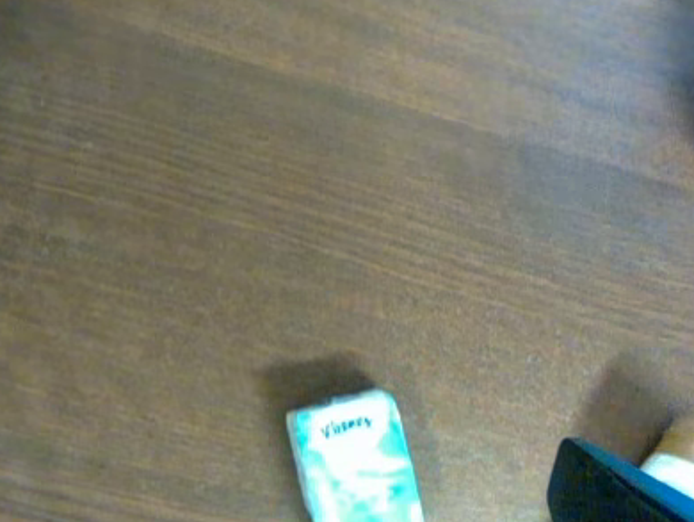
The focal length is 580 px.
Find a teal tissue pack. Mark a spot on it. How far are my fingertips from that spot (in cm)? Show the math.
Where the fingertips would meet: at (266, 475), depth ≈ 9.5 cm
Teal tissue pack: at (346, 432), depth ≈ 28.0 cm
Ahead = object depth - fingertip depth = 28.0 - 9.5 = 18.5 cm
Right of the fingertips ≈ 3.7 cm
Down from the fingertips ≈ 4.4 cm
Total distance = √(ahead² + right² + down²) = √(18.5² + 3.7² + 4.4²) = 19.4 cm
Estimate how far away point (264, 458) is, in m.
0.299
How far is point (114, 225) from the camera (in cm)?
31.4
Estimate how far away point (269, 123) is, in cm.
33.8
